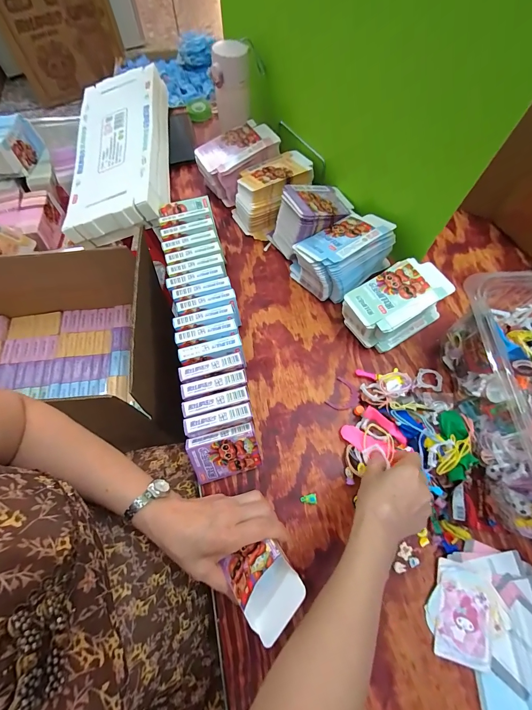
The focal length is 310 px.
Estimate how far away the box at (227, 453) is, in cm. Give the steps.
Endpoints: (190, 462), (257, 443)
Actual span ≈ 9.6 cm
Span in pixels = √((257 - 190)² + (462 - 443)²) = 70 px
Distance = focal length × actual span / span in pixels = 310 × 9.6 / 70 = 42.5 cm
